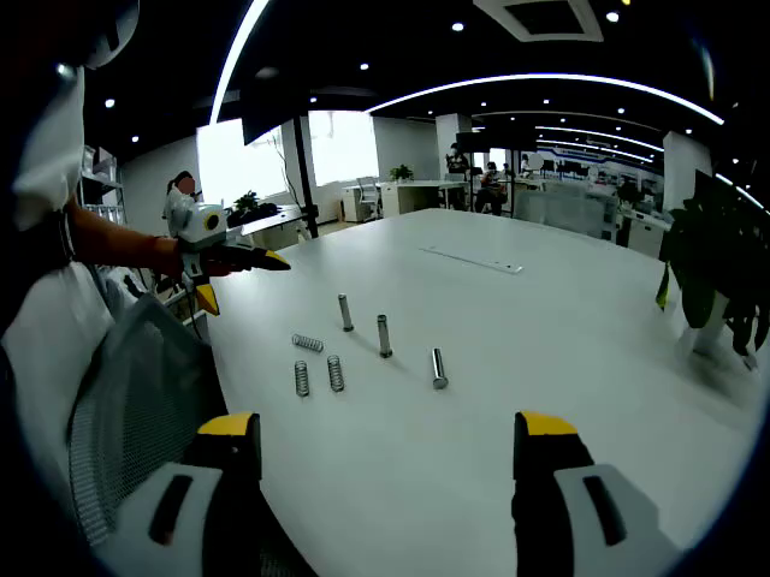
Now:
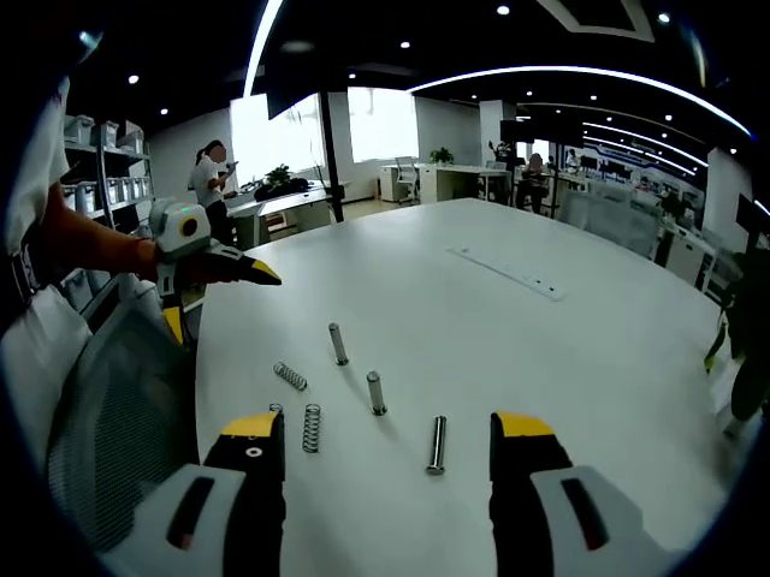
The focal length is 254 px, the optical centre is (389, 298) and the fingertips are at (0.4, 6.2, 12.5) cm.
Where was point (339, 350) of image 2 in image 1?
[346, 317]
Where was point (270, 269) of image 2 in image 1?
[280, 257]
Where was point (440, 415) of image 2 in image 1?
[436, 348]
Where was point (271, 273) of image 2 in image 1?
[282, 260]
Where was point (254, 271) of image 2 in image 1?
[267, 258]
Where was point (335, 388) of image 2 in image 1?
[347, 346]
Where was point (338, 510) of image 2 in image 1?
[369, 429]
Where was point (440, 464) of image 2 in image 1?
[443, 376]
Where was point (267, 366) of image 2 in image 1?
[285, 340]
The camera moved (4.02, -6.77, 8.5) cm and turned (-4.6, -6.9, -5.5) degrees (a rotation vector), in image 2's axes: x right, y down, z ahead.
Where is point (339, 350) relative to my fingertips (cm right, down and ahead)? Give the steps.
Same point in image 1: (346, 317)
Lens distortion: small
Corrected for the turn = (346, 317) rotated by (4.6, 6.9, 5.5) degrees = (376, 294)
Parallax in y = 294 - 350 = -56 px
Pixels from centre = 294 - 298 = -4 px
Depth = (focal length * move down - pixels from centre * move ahead) / parallax = (254 * (-6.77) - (-4) * 8.5) / (-56) = (-1719.58 - (-34)) / (-56) = -1685.58 / (-56) = 30.1 cm
Right of the camera ~ -6.0 cm
Down from the camera ~ 6.4 cm
From the fingertips = (right, down, depth) - fingertips = (-6.0, 6.4, 30.1) - (0.4, 6.2, 12.5) = (-6.4, 0.2, 17.6) cm
Between the fingers? no
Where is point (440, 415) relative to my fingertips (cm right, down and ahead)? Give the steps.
Same point in image 1: (436, 348)
Lens distortion: too large to triangulate
Estimated depth ~ 23.5 cm
Right of the camera ~ 5.2 cm
Down from the camera ~ 11.9 cm
From the fingertips = (right, down, depth) - fingertips = (5.2, 11.9, 23.5) - (0.4, 6.2, 12.5) = (4.8, 5.7, 11.0) cm
Between the fingers? no
